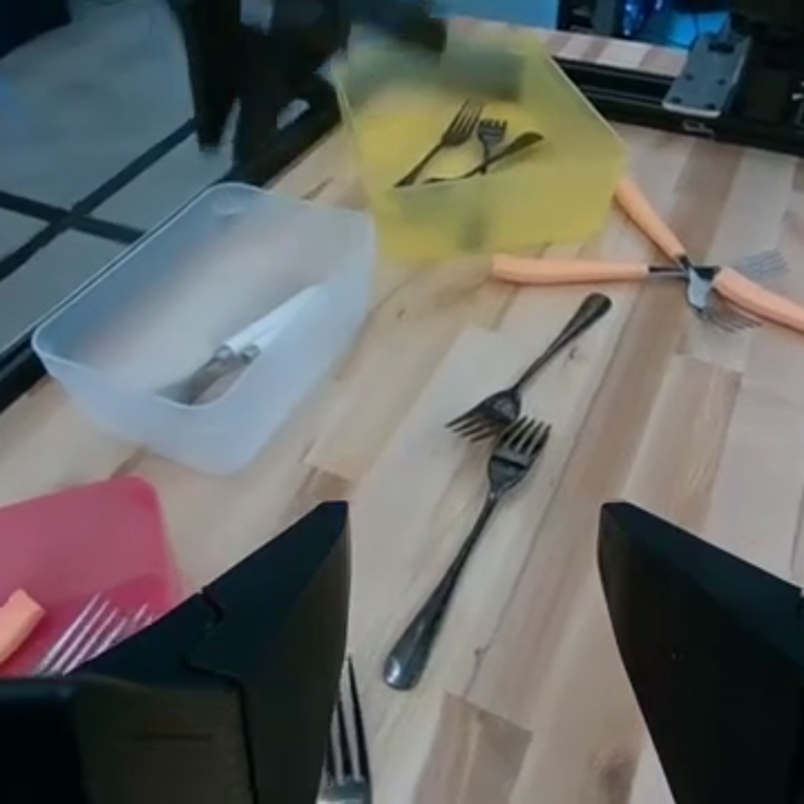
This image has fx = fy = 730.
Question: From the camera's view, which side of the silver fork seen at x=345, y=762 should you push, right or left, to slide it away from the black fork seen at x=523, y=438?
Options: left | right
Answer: right

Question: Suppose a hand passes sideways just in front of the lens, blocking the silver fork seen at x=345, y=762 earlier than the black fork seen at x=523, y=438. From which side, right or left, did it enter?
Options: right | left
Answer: left

